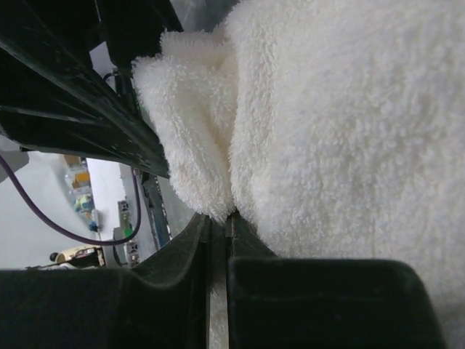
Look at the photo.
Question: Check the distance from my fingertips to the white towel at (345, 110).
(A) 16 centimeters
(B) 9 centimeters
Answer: B

